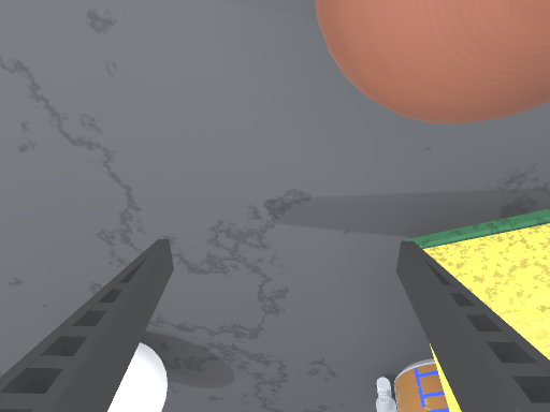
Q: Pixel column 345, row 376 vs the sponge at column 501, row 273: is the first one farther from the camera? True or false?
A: true
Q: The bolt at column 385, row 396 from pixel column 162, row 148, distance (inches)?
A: 7.3 inches
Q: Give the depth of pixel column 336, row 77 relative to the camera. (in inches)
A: 4.0 inches
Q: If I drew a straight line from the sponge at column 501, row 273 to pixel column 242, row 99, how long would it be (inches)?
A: 4.0 inches
